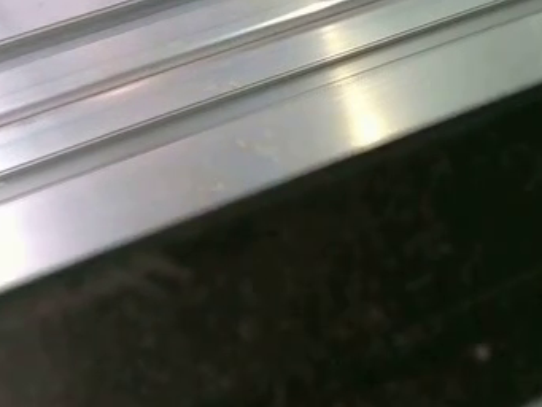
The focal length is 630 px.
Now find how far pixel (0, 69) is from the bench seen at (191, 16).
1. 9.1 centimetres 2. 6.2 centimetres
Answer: 2. 6.2 centimetres
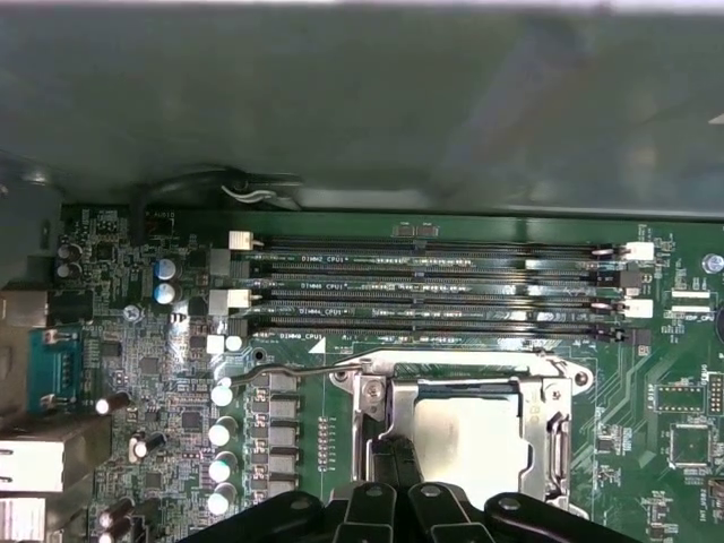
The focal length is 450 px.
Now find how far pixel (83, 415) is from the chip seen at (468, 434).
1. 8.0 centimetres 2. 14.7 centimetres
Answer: 2. 14.7 centimetres
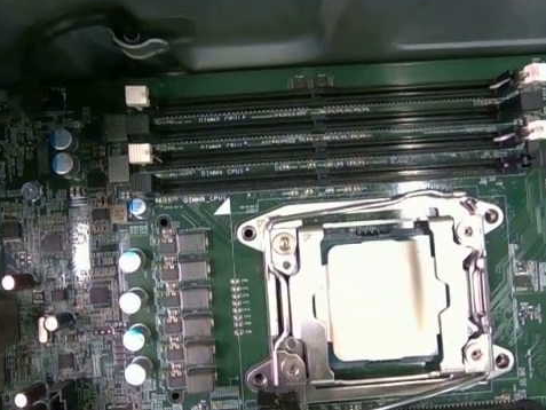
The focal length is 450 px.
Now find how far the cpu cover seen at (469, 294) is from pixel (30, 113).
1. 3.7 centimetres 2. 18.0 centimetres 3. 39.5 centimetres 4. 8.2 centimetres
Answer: 2. 18.0 centimetres
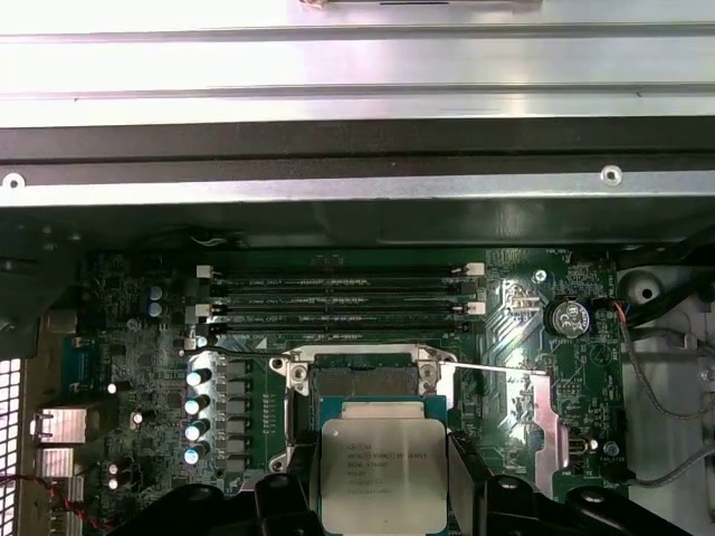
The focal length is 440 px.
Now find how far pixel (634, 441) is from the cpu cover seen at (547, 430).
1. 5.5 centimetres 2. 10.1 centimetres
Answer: 2. 10.1 centimetres
